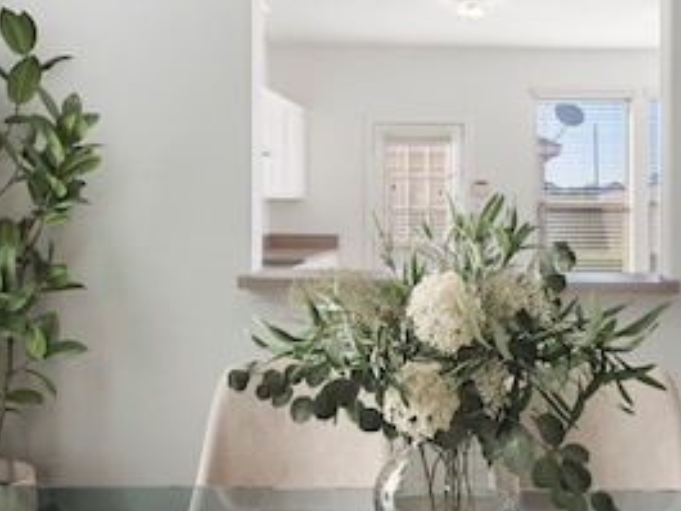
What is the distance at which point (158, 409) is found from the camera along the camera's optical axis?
3504mm

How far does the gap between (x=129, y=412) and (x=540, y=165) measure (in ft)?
18.0

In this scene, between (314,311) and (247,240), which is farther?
(247,240)

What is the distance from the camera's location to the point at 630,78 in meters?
8.14

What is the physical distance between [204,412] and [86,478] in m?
0.44

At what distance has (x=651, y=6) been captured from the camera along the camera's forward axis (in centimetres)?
632

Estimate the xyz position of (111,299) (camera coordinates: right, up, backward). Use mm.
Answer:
(-734, -138, -3506)

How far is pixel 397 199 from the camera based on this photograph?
332 inches

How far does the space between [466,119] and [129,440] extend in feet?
17.5

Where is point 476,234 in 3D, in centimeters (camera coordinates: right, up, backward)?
(21, 3, -154)

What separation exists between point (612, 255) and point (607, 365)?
23.6 feet

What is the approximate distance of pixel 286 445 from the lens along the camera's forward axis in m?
2.40

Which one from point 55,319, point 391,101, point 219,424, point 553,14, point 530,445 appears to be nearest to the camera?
point 530,445

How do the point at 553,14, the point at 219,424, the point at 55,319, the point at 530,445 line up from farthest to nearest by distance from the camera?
the point at 553,14 > the point at 55,319 > the point at 219,424 > the point at 530,445

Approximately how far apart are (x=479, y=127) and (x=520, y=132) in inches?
13.4

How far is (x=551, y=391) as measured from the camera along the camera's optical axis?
1.49 meters

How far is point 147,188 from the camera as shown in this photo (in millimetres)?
3477

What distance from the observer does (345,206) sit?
8379 millimetres

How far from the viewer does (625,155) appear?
8.33 meters

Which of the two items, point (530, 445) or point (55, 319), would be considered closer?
point (530, 445)

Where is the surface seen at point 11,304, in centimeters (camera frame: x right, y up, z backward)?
(-94, -14, -315)

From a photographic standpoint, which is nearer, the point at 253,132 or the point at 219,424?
the point at 219,424

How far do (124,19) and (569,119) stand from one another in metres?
5.50
